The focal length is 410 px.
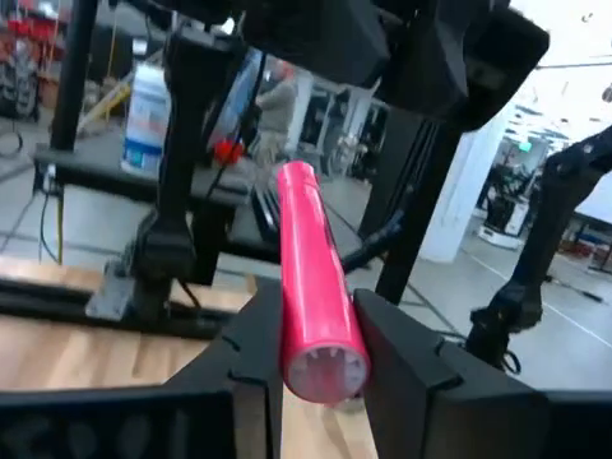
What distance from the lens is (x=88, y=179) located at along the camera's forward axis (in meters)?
0.840

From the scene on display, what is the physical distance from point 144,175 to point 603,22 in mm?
4864

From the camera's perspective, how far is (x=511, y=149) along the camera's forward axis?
200.28 inches

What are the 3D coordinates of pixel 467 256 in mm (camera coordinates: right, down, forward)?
(1899, 325, 4954)

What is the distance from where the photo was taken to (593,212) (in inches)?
198.59

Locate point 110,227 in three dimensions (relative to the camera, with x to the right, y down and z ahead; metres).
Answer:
(-1.422, -0.014, 2.926)

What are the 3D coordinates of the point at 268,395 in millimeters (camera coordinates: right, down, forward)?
(-6, 25, 62)

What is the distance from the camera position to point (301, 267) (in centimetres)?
10.9

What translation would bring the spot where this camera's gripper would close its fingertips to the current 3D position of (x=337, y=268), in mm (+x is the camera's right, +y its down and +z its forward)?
(3, -10, 1)

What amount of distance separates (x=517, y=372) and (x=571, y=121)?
4962 millimetres

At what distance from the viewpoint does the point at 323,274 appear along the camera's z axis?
106mm

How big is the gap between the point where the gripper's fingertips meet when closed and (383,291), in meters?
0.565

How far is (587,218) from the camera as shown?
206.31 inches

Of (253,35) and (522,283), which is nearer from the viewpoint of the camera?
(253,35)

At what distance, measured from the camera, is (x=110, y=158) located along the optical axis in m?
0.899

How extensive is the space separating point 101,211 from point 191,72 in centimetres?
307.0

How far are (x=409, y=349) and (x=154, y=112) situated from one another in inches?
32.54

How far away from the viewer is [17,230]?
2.562 m

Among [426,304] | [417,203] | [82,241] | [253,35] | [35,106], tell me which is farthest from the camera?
[35,106]

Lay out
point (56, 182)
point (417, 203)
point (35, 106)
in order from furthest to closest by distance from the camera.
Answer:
point (35, 106) > point (56, 182) > point (417, 203)

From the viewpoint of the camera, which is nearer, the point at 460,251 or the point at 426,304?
the point at 426,304

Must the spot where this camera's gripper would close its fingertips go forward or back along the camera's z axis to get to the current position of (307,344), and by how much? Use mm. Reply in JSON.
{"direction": "back", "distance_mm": 23}

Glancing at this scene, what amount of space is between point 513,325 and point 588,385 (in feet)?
8.375

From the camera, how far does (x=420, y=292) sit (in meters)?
3.378

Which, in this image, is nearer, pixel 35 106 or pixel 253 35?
pixel 253 35

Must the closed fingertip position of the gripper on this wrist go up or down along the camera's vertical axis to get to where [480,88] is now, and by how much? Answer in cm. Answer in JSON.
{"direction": "up", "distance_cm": 9.5}

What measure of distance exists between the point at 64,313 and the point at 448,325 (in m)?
2.774
